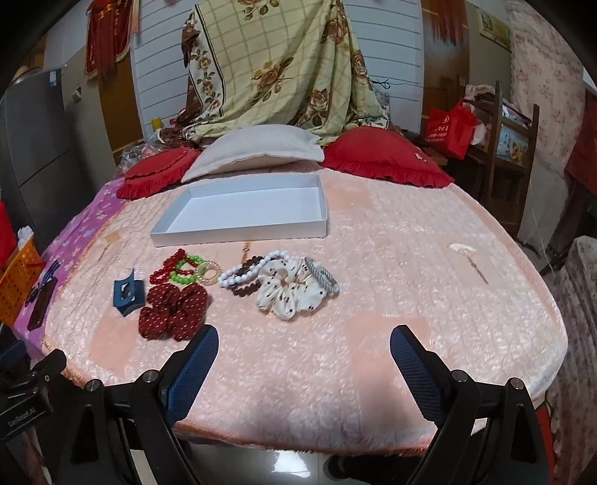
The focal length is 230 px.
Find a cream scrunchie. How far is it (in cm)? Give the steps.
Pixel: (289, 290)
Opposite edges: (259, 308), (310, 273)
Span in the image = √((310 - 259)² + (308 - 273)²) = 62 px
True span ≈ 7.4 cm
Distance = focal length · true span / span in the image = 230 · 7.4 / 62 = 27.5 cm
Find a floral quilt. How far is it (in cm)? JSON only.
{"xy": [264, 81], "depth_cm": 83.5}
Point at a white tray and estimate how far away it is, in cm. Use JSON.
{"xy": [266, 206], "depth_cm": 46.5}
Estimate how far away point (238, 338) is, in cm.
24.8
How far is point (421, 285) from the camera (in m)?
0.29
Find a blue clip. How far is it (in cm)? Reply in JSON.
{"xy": [129, 290], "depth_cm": 28.3}
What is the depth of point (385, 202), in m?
0.47
